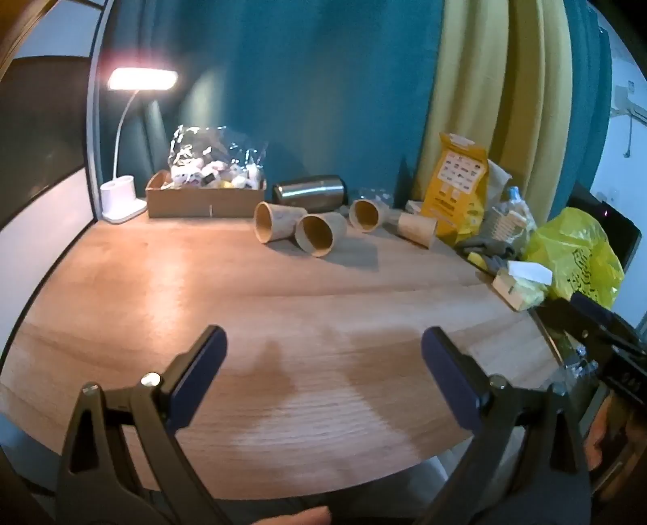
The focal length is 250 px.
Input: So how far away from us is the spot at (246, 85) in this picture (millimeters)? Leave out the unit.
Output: 420
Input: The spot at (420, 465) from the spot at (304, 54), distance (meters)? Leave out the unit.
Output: 0.716
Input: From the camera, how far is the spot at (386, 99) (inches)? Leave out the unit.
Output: 20.2
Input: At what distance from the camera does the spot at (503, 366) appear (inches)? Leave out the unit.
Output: 10.5
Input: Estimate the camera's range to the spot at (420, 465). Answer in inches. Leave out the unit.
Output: 6.5
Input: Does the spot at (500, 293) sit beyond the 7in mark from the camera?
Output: yep
